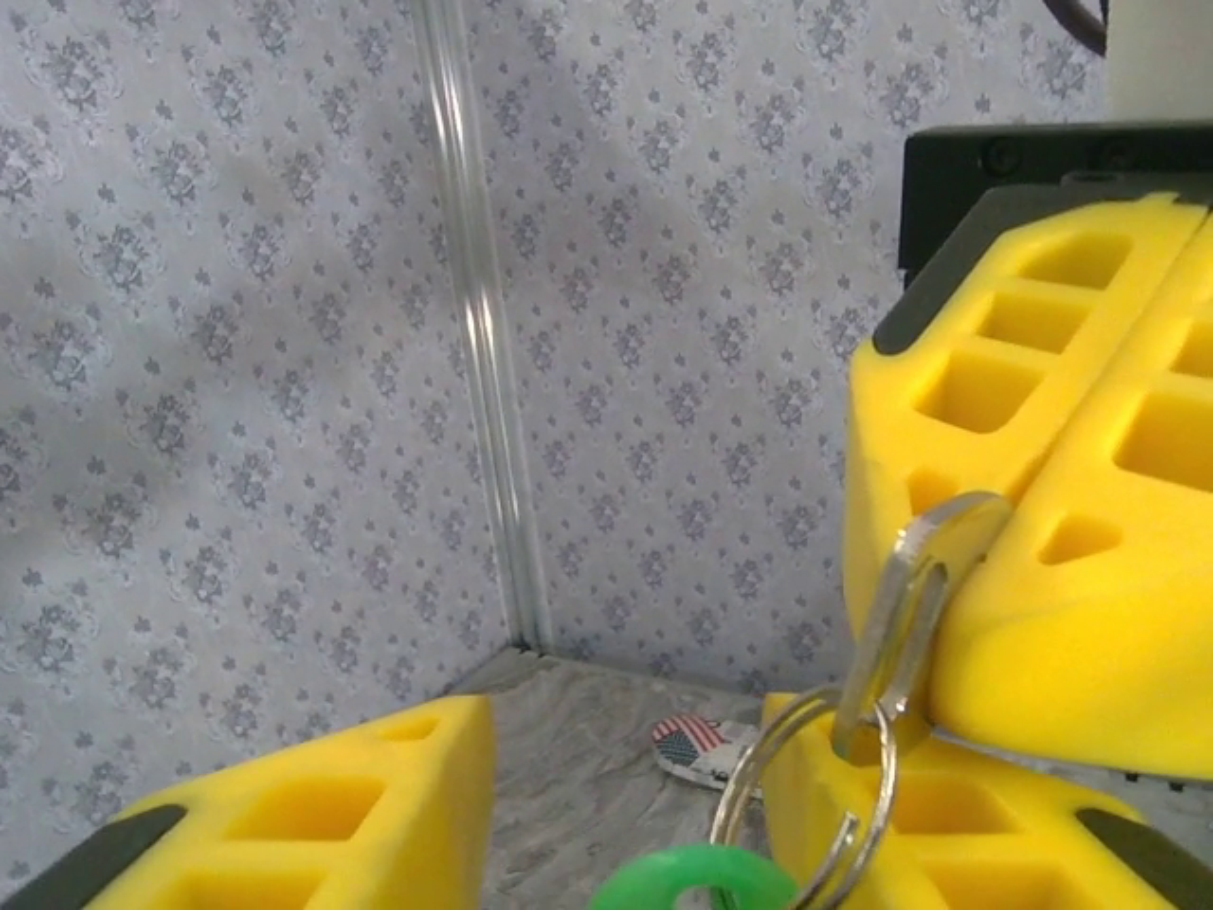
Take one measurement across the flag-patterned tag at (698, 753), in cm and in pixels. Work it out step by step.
True size ≈ 5.5 cm
Endpoints: (692, 783), (707, 718)
Size in pixels = √((707 − 692)² + (783 − 718)²) = 67 px
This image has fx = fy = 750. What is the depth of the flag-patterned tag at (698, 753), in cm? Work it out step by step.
Depth = focal length × true size / size in pixels = 750 × 5.5 / 67 = 61.6 cm
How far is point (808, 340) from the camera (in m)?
0.710
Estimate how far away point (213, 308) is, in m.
0.623
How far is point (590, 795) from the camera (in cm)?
64.0
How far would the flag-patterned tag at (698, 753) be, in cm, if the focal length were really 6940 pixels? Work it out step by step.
Depth = focal length × true size / size in pixels = 6940 × 5.5 / 67 = 569.7 cm
